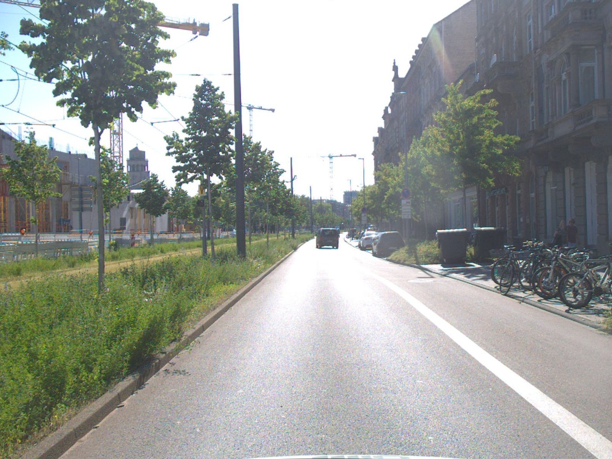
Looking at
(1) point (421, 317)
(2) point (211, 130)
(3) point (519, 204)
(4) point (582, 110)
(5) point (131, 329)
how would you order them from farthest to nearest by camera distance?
(3) point (519, 204) > (4) point (582, 110) > (2) point (211, 130) > (1) point (421, 317) > (5) point (131, 329)

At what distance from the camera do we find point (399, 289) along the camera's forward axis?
16.1 meters

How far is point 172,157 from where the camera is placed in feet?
62.3

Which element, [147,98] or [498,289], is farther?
[498,289]

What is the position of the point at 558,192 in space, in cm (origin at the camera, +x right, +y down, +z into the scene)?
(1177, -165, 2837)

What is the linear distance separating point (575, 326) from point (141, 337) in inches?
271

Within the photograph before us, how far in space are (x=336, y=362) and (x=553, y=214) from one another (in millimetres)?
25670

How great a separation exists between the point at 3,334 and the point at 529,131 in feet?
103

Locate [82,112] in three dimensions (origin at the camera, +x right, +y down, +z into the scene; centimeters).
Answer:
(-337, -169, 945)

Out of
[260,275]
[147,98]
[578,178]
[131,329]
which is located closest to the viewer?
[131,329]

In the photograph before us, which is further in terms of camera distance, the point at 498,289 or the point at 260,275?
the point at 260,275

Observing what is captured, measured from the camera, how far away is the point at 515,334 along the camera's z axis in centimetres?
912

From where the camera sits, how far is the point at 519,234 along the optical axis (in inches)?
1392

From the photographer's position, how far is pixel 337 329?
9778 millimetres

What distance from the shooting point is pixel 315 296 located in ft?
47.8

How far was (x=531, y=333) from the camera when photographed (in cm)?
925

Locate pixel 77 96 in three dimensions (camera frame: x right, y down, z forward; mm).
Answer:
(-3168, -1758, 8676)

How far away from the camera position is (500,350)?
8.06 m

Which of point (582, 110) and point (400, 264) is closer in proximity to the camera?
point (582, 110)

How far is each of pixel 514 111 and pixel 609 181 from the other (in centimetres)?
1277

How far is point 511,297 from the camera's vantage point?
1393 cm

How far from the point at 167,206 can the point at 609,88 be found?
34.3 meters

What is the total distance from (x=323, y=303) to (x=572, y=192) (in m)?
19.1
